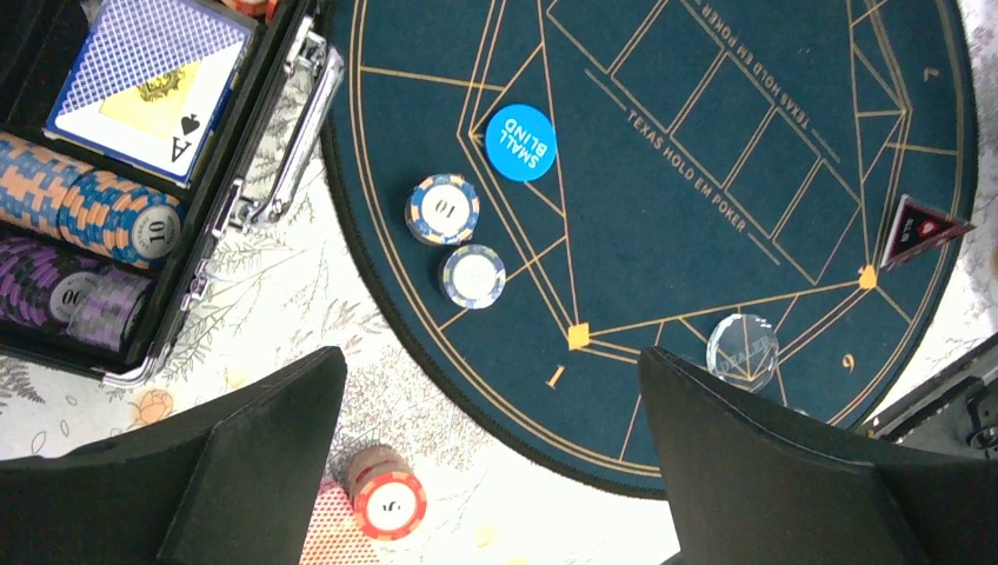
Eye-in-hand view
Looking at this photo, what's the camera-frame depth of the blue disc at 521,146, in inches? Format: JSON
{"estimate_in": 13.2}
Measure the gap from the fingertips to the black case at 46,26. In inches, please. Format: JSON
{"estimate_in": 11.3}
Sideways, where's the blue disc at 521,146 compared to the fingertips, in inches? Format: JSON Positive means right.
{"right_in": 0.6}
